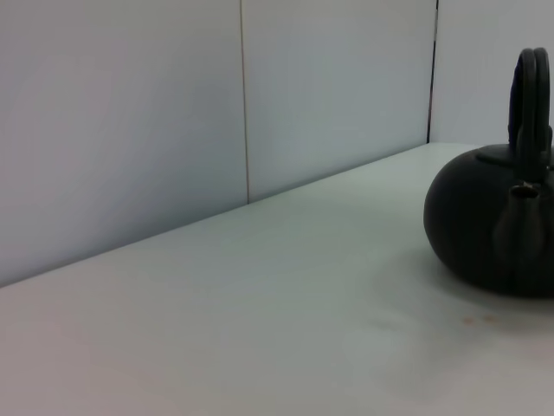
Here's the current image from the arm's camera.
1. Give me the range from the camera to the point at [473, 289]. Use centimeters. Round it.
36
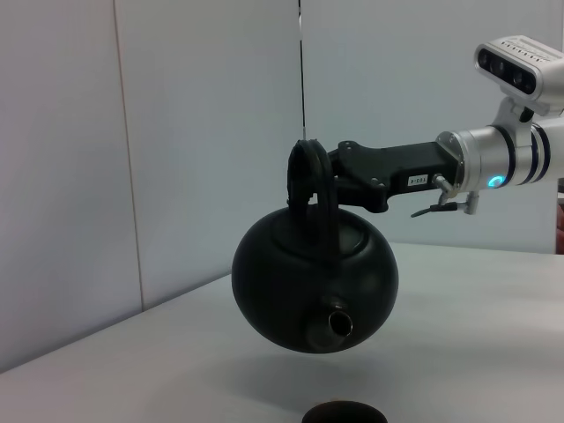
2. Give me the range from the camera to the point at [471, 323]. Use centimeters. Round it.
55
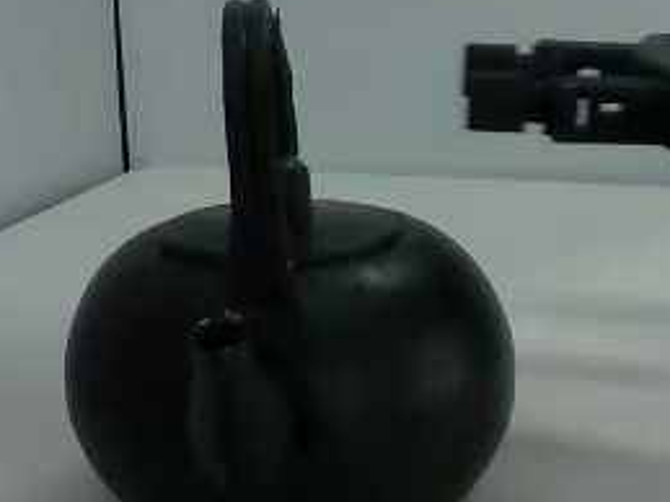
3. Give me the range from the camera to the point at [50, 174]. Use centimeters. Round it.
92
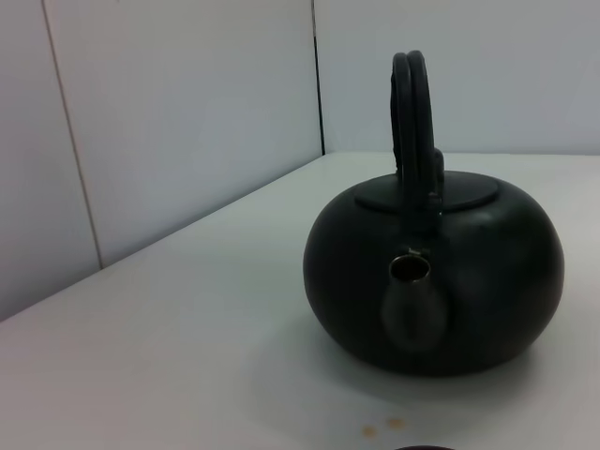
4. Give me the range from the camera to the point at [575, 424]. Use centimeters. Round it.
25
